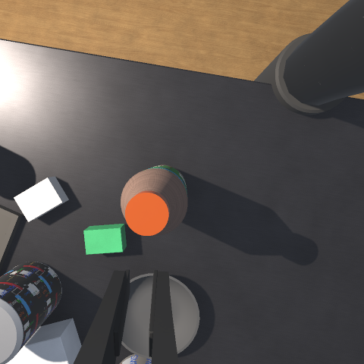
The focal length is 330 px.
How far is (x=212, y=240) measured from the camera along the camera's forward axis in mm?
411

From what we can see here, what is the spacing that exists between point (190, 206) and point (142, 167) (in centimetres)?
7.8

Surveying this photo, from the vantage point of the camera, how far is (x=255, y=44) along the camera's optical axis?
1.130 metres

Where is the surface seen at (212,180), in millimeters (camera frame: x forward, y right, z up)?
(406, 38, 2)

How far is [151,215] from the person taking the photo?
0.221 metres

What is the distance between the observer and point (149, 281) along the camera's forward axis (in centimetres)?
40.6

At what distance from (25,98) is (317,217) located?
0.391 meters

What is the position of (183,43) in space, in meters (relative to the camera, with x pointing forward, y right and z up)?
(1.130, 0.006, 0.479)

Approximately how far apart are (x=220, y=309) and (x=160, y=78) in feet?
0.981

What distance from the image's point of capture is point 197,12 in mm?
1122

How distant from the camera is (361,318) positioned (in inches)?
16.48

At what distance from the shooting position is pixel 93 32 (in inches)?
44.40

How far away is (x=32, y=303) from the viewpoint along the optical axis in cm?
34.0

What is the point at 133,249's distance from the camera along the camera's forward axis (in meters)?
0.413

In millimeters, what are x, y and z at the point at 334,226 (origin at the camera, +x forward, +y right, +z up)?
(410, 187, -55)
